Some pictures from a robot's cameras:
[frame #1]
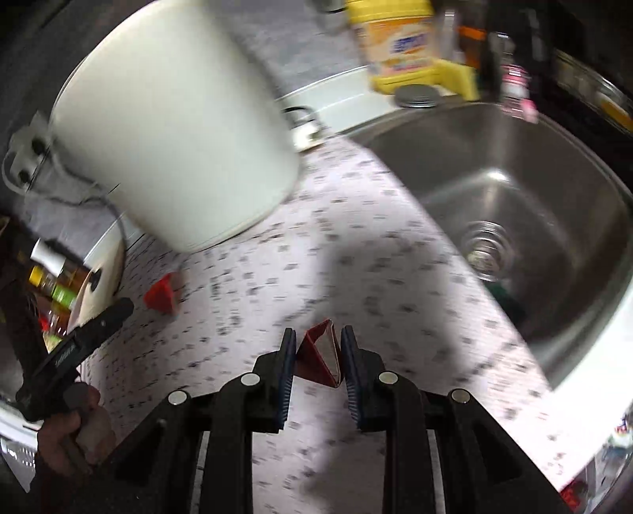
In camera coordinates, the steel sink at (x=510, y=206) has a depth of 31.7 cm.
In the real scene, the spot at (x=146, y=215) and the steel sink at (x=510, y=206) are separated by 53.4 cm, point to point.
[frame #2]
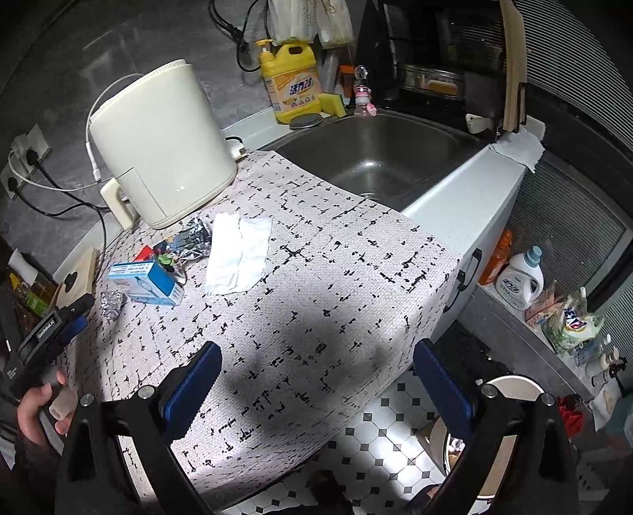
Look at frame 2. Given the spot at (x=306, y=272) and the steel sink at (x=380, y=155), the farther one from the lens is the steel sink at (x=380, y=155).
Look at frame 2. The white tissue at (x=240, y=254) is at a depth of 28.9 cm.
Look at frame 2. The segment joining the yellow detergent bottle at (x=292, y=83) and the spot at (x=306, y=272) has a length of 50.7 cm.
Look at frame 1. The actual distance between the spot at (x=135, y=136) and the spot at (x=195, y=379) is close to 22.0 cm.
